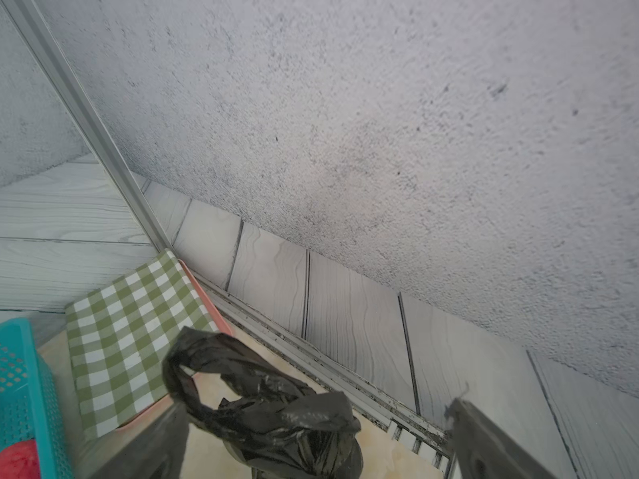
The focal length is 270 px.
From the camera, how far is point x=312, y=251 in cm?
Approx. 39.7 centimetres.

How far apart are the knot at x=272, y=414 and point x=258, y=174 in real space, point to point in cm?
Approx. 28.3 centimetres.

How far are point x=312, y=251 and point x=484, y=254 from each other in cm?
Approx. 22.2 centimetres.

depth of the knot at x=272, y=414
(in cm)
Approx. 11.9 centimetres.

